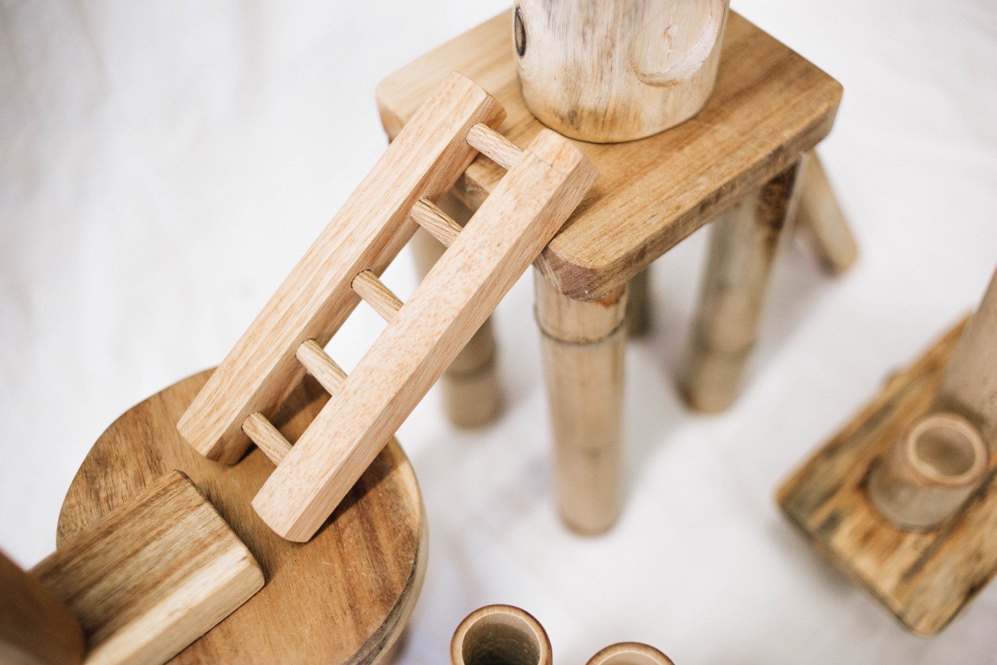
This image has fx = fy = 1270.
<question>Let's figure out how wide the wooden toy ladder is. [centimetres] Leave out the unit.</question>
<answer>5.0</answer>
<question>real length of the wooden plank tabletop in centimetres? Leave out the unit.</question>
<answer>12.9</answer>
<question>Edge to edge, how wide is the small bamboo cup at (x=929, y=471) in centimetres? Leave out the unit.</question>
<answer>3.0</answer>
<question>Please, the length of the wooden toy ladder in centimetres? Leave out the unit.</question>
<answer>13.1</answer>
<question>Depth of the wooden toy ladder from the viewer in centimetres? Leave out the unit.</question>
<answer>34.5</answer>
